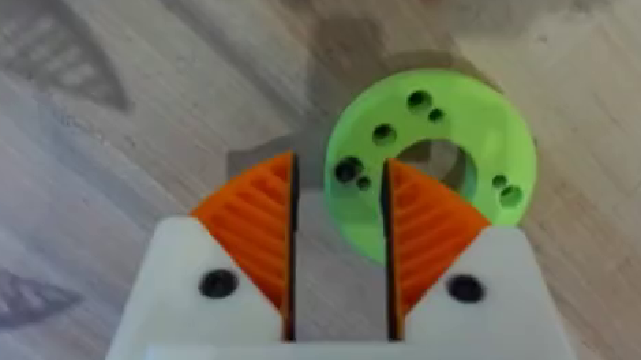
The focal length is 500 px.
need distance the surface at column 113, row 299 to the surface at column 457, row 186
around 175mm

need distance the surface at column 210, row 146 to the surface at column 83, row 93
around 58mm

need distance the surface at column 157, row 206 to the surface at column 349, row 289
around 101mm

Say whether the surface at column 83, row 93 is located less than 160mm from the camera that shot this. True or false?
false

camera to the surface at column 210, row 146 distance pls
around 223mm

